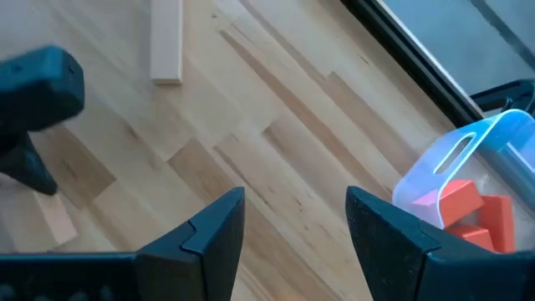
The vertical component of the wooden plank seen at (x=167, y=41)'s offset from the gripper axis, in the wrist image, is 63 mm up.
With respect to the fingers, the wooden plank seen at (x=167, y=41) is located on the left.
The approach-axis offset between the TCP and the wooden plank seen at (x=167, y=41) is 203 mm.
